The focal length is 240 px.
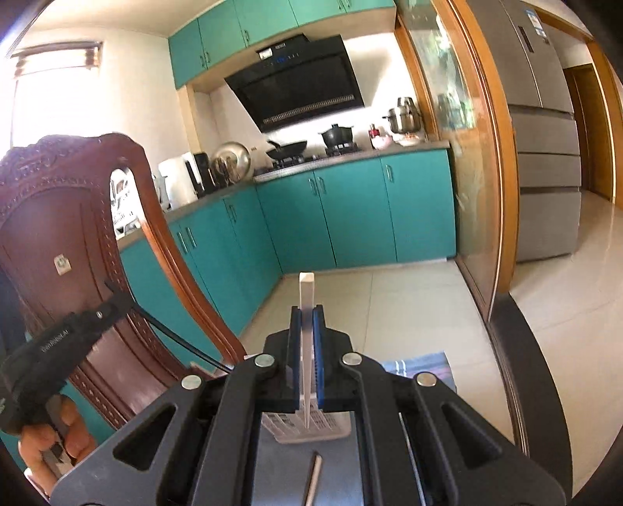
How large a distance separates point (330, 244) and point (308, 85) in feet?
3.884

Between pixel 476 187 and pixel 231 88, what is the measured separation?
69.03 inches

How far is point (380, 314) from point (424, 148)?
3.200 feet

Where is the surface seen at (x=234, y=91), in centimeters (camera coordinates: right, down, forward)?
(-57.1, -124.0, 147.6)

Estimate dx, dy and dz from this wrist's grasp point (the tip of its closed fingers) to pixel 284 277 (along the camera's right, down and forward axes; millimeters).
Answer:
(-186, 150, 1679)

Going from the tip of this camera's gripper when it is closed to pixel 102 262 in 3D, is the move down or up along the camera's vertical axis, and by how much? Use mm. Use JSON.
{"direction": "up", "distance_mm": 23}

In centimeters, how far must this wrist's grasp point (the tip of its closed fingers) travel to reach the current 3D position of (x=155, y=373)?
29.9

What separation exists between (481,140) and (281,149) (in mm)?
1246

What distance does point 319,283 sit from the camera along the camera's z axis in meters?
1.641

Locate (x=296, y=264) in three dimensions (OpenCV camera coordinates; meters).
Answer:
(-0.090, 0.083, 1.744)

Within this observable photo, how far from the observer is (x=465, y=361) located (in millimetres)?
760

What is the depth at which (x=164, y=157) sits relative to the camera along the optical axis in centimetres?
138.5

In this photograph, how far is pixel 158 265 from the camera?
2.668ft

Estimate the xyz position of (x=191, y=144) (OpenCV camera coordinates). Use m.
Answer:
(-0.943, -0.870, 1.627)

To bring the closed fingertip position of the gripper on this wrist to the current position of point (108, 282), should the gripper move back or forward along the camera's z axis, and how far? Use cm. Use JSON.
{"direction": "forward", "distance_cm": 11.3}

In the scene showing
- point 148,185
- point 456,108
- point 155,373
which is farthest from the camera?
point 456,108

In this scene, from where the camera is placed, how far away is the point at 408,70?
136.1cm

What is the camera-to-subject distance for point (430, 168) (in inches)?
48.25

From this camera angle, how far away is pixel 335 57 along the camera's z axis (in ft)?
4.007

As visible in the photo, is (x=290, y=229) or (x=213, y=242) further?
(x=290, y=229)

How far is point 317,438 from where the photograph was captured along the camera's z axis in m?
0.316

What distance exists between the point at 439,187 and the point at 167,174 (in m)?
1.500

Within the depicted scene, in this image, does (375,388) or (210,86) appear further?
(210,86)

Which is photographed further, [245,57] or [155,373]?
[245,57]

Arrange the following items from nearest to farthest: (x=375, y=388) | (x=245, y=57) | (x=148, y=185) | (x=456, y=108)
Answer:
(x=375, y=388) < (x=148, y=185) < (x=456, y=108) < (x=245, y=57)

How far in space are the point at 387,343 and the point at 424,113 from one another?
1.594 m

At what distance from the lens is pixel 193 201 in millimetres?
1030
